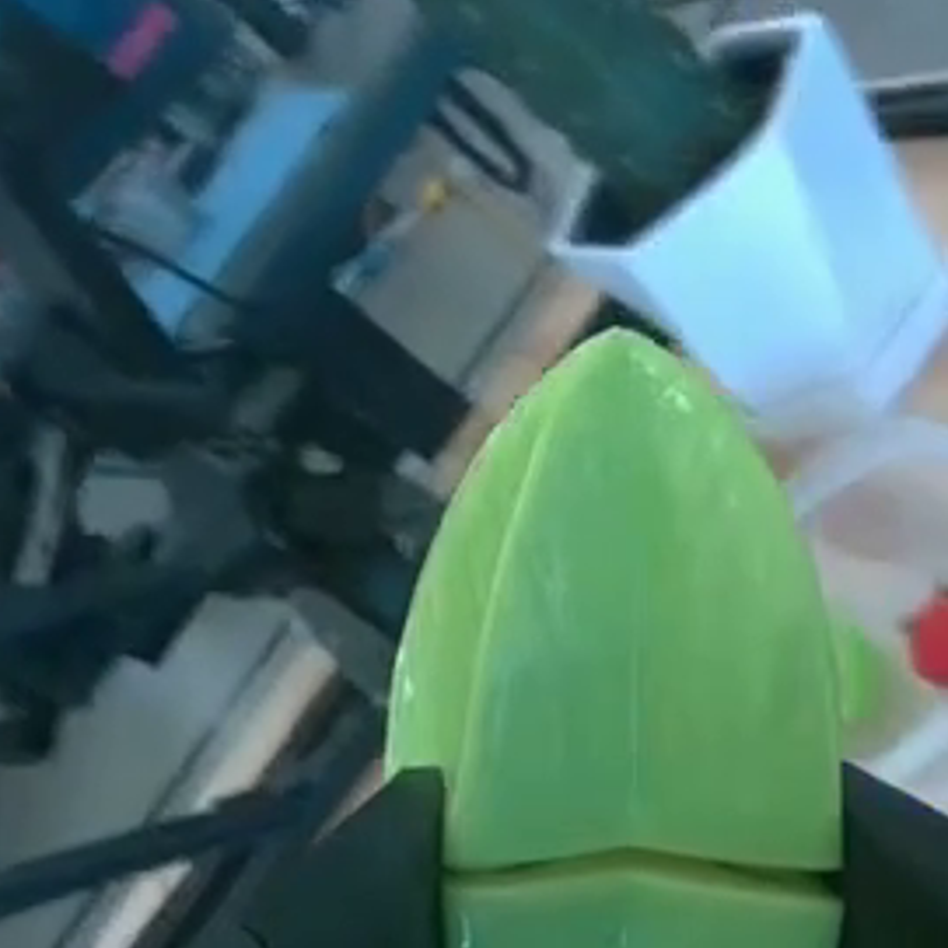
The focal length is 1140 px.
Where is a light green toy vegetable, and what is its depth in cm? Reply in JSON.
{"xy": [624, 711], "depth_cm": 9.2}
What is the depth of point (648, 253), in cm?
46.1
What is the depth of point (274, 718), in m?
0.798
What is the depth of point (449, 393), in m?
1.075
